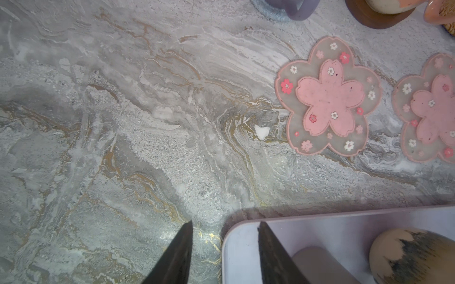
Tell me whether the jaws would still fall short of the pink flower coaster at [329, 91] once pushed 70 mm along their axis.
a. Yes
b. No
a
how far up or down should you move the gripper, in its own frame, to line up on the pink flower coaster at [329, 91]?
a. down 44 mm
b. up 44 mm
b
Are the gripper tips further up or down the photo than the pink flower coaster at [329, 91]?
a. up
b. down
b
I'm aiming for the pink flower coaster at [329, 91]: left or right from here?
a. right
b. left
a
